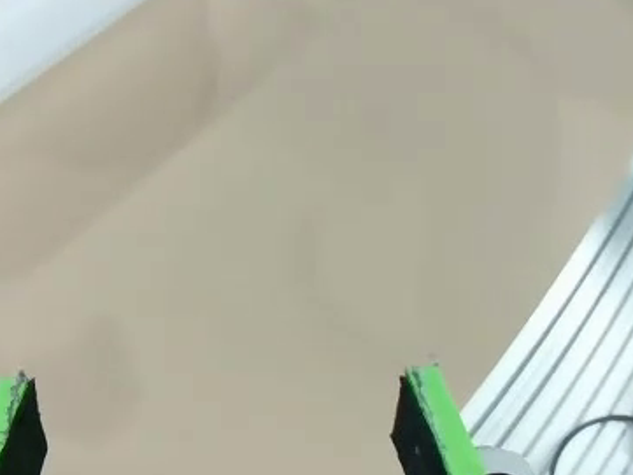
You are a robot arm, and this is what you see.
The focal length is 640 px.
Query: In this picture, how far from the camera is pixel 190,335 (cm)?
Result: It's about 38.5 cm away.
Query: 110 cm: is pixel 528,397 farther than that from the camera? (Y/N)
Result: N.
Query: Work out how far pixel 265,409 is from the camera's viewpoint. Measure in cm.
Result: Pixel 265,409 sits about 38.3 cm away.
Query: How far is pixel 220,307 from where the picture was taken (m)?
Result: It's roughly 0.396 m from the lens.
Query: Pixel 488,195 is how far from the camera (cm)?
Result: I'd estimate 48.3 cm.
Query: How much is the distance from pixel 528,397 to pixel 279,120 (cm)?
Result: 37.1 cm
